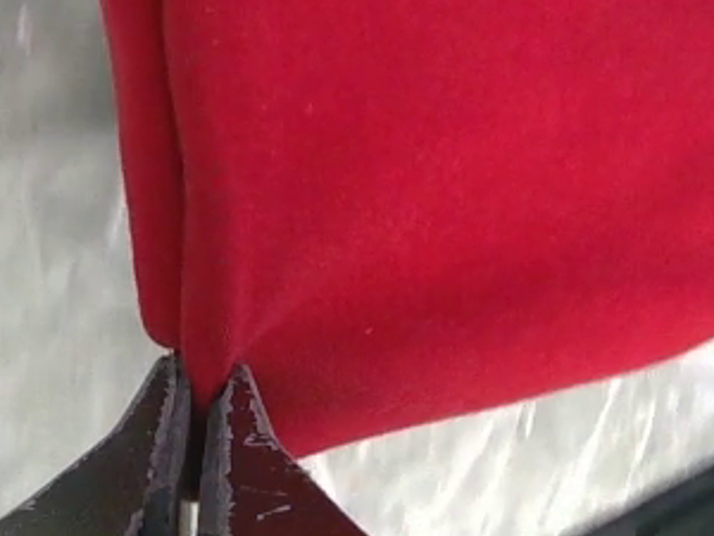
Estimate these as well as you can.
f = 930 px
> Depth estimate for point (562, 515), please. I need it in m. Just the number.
0.414
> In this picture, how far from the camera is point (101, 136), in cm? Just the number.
23.2
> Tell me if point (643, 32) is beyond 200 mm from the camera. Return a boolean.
true
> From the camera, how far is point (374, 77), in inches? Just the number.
8.3
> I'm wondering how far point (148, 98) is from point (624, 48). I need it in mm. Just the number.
132
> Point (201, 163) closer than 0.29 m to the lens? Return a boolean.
true
